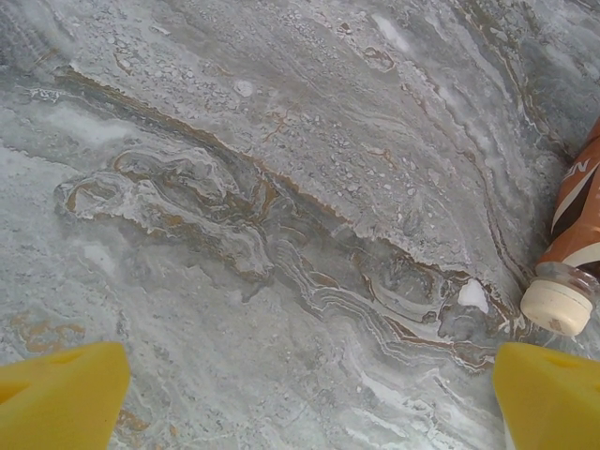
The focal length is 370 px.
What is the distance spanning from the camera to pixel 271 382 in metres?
0.173

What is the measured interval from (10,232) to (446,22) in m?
0.295

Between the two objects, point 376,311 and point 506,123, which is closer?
point 376,311

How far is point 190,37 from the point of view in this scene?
0.203 metres

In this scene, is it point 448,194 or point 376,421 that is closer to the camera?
point 376,421

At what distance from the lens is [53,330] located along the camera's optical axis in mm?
153

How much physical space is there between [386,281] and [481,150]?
0.385 ft

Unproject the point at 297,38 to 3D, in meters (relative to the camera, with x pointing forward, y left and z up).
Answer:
(0.223, 0.004, 0.114)

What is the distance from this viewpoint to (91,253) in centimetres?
16.4

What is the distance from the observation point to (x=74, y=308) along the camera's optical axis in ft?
0.515

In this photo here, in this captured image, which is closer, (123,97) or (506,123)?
(123,97)

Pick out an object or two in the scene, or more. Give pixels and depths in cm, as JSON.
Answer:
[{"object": "desk", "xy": [281, 187], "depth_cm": 19.8}]

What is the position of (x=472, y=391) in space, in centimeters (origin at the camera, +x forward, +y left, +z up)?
(20.2, -9.3, -9.2)

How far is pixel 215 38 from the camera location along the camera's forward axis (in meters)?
0.207

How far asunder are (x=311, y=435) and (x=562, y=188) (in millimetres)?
215

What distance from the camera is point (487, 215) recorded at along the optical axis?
0.234 metres

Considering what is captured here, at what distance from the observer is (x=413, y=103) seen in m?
0.238

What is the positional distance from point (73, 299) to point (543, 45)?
36.4cm
